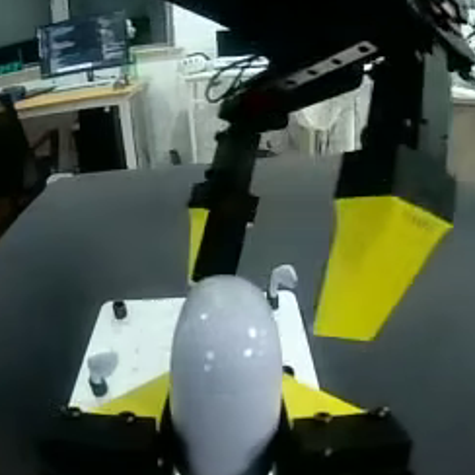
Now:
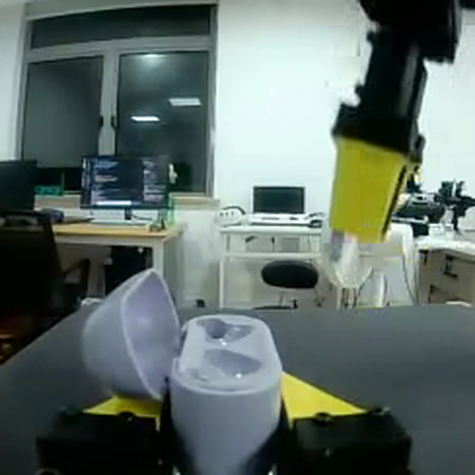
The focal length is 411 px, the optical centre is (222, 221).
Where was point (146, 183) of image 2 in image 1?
[105, 42]
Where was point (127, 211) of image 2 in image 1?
[89, 73]
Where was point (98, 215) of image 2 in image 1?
[60, 82]
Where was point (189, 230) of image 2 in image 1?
[154, 82]
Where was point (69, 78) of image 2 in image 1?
out of view
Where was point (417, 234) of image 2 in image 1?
hidden
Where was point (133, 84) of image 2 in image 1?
out of view
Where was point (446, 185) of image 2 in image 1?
hidden
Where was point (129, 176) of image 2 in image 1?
[86, 38]
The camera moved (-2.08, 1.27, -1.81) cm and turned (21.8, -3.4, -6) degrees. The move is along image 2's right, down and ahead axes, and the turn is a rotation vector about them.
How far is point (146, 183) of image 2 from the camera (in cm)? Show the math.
In image 1: (105, 42)
Lens distortion: too large to triangulate
Depth ≈ 259.4 cm
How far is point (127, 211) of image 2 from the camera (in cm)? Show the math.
In image 1: (89, 73)
Lens distortion: too large to triangulate
Depth ≈ 260.8 cm
